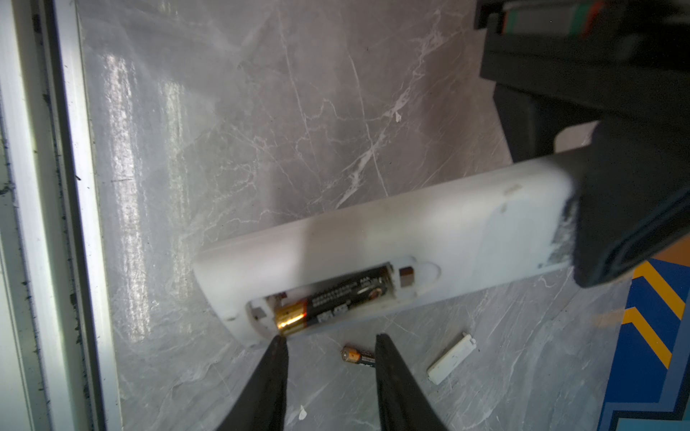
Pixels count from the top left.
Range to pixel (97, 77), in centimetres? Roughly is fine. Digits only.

13

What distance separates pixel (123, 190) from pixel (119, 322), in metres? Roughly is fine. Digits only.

0.08

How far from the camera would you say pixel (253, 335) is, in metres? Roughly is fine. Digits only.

0.09

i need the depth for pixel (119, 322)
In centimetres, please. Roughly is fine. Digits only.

15

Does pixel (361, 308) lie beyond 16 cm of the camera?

no

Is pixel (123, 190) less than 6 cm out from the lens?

no

